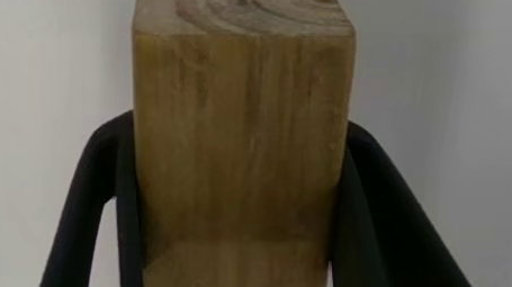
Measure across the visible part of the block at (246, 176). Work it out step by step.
Real size ≈ 3.0 cm
Opposite edges: (137, 176), (339, 176)
Size in pixels = 339 − 137 = 202 px
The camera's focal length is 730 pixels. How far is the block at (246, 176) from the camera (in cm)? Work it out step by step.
Distance from the camera = focal length × real size / size in pixels = 730 × 3.0 / 202 = 10.8 cm
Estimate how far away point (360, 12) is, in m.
0.174
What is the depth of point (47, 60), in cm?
18.1
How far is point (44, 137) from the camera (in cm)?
18.9
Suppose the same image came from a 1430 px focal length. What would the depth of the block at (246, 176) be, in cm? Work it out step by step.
Distance from the camera = focal length × real size / size in pixels = 1430 × 3.0 / 202 = 21.2 cm
